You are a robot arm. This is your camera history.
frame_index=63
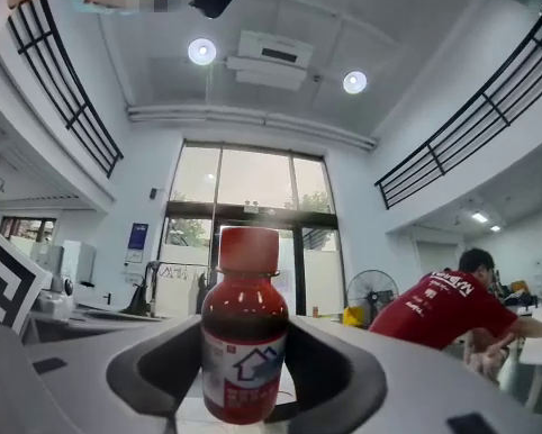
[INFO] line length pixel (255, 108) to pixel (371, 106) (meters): 3.2
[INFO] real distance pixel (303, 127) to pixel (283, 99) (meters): 1.0
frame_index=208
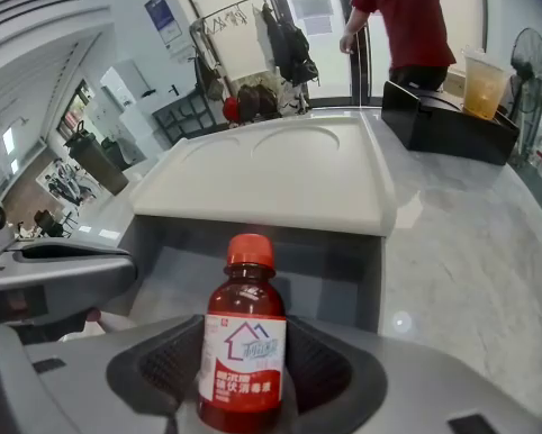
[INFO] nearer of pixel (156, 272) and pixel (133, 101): pixel (156, 272)
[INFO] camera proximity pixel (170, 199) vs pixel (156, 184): pixel (170, 199)
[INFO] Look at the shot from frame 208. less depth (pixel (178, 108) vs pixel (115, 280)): pixel (115, 280)
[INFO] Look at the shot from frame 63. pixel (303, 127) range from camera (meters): 3.9
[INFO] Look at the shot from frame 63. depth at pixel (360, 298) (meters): 2.8
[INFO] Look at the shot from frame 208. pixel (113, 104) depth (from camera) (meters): 1.7
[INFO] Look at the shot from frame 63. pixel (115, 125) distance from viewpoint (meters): 2.4
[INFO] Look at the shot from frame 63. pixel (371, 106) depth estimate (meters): 4.1
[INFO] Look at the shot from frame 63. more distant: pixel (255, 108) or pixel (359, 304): pixel (255, 108)
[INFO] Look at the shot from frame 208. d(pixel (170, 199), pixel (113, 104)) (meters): 3.2
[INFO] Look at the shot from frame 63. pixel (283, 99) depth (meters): 4.0
